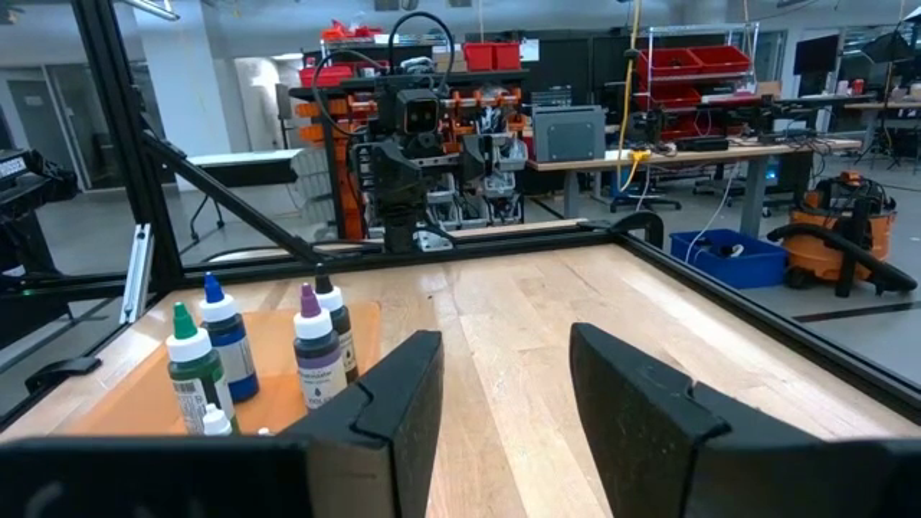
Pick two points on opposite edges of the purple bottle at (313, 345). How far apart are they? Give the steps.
Actual size ≈ 3.4 cm
Endpoints: (295, 349), (339, 340)
Apparent size = √((339 − 295)² + (349 − 340)²) = 45 px
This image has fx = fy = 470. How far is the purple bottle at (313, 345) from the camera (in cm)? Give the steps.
Depth = focal length × actual size ÷ apparent size = 470 × 3.4 ÷ 45 = 35.5 cm
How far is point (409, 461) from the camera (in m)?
0.068
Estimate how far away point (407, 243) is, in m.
0.754
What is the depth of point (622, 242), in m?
0.768
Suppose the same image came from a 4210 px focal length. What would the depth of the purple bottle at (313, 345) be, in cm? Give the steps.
Depth = focal length × actual size ÷ apparent size = 4210 × 3.4 ÷ 45 = 318.1 cm
